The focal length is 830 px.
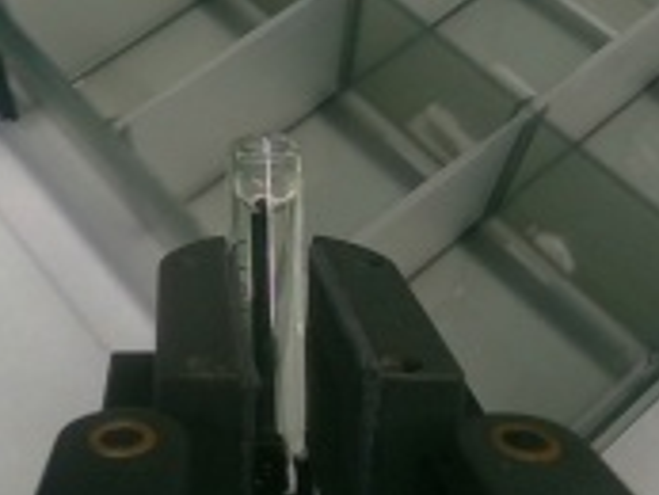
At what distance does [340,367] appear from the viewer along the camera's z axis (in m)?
0.082

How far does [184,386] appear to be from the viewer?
7.5 cm

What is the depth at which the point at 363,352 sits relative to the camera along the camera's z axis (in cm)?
7.9

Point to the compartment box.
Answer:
(607, 100)

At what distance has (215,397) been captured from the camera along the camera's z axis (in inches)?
2.97

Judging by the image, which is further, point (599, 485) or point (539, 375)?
point (539, 375)

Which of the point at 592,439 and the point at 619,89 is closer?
the point at 592,439

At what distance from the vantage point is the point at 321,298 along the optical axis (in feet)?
0.301

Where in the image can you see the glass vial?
(268, 287)

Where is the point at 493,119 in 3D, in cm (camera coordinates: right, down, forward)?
(3.2, -2.6, 17.6)

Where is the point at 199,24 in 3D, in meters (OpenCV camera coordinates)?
(-0.035, -0.060, 0.222)

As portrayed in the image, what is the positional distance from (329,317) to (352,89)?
0.131m

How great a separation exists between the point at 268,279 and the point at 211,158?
10.2 cm

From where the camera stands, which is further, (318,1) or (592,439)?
(318,1)

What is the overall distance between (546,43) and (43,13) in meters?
0.127

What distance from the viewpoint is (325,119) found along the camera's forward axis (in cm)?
20.9

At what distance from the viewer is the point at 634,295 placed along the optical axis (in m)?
0.177

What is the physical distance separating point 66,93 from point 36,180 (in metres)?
0.043

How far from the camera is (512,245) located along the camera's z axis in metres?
0.195
